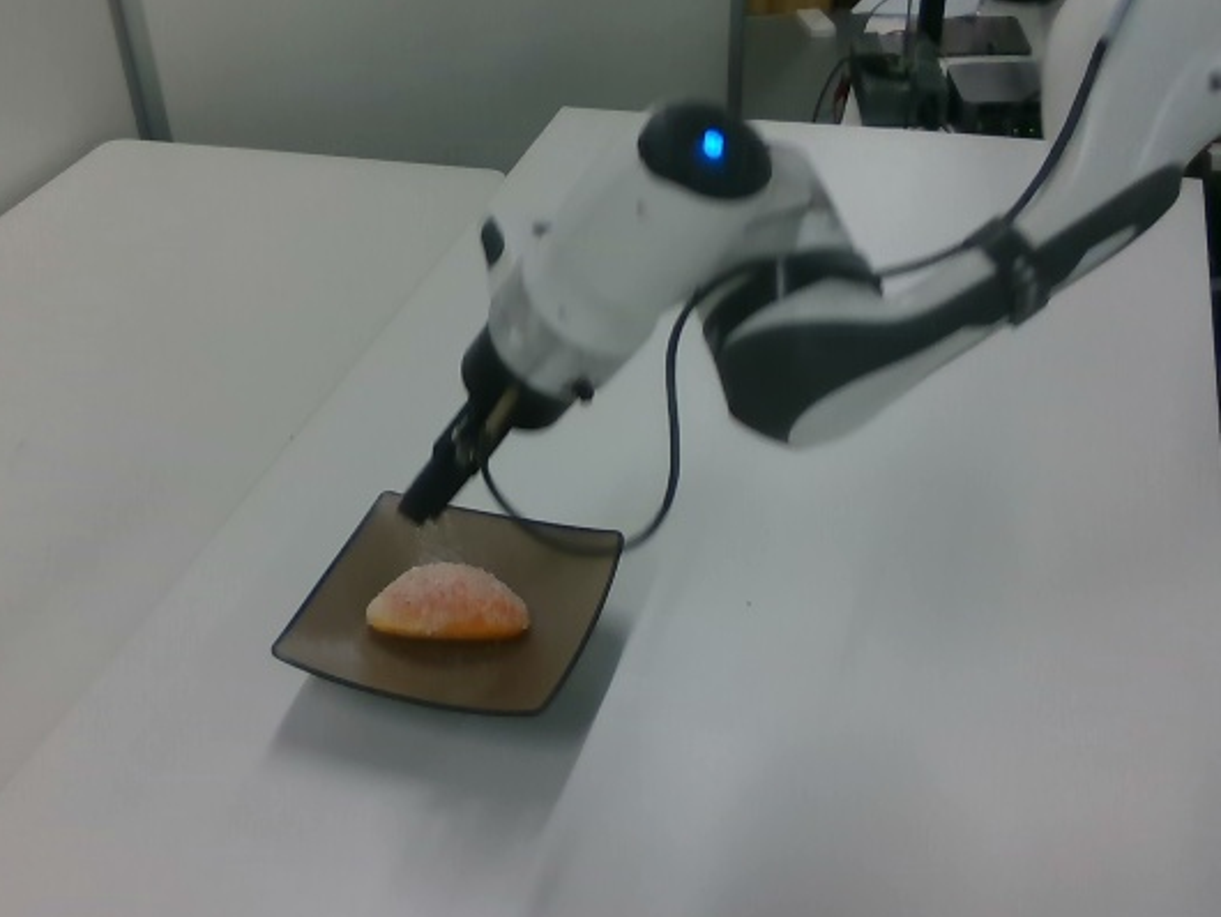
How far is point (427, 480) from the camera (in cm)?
87.7
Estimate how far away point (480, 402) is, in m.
0.860
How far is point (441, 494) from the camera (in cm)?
88.0
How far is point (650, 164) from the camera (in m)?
0.703
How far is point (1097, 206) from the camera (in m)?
0.722
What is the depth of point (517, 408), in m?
0.850
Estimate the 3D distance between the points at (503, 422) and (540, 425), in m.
0.023
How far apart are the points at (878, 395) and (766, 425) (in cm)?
6.1
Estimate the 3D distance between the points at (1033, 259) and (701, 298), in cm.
17.5
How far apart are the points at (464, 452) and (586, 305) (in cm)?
14.6
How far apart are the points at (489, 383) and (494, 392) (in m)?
0.006
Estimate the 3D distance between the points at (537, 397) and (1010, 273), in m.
0.270
